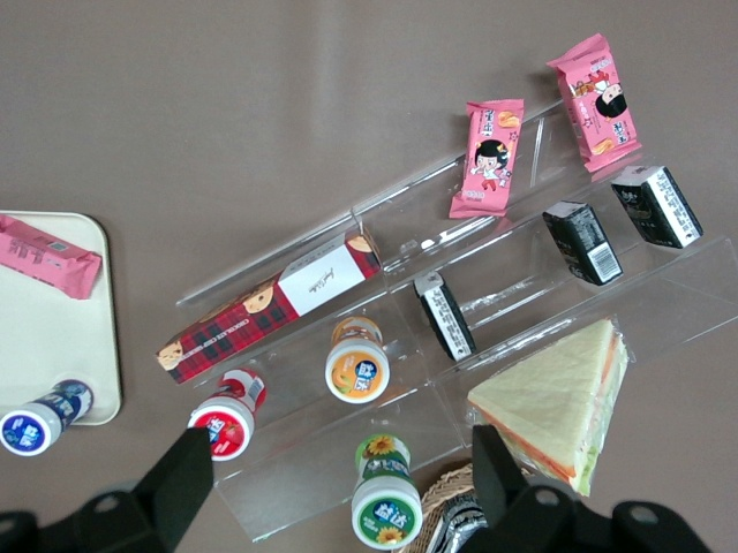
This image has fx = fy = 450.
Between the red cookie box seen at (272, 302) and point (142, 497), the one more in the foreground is point (142, 497).
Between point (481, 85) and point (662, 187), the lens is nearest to point (662, 187).
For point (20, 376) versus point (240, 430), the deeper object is point (20, 376).
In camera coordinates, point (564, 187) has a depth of fifty-two centimetres.
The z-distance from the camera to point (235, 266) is fifty-three centimetres.
